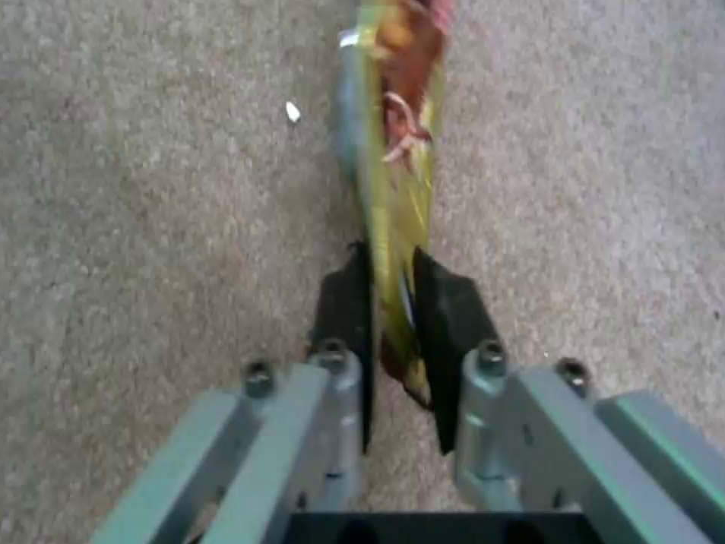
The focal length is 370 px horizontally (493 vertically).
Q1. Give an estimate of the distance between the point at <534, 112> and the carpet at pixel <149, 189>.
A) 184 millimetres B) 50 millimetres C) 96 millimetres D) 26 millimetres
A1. A

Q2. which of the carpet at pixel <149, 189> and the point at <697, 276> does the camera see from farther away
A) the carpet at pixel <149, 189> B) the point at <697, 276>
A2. B

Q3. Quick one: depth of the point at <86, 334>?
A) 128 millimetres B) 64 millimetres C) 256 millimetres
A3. A

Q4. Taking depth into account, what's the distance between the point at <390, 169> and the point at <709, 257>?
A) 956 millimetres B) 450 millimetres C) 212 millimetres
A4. C

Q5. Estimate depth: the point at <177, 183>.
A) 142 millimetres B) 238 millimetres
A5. A

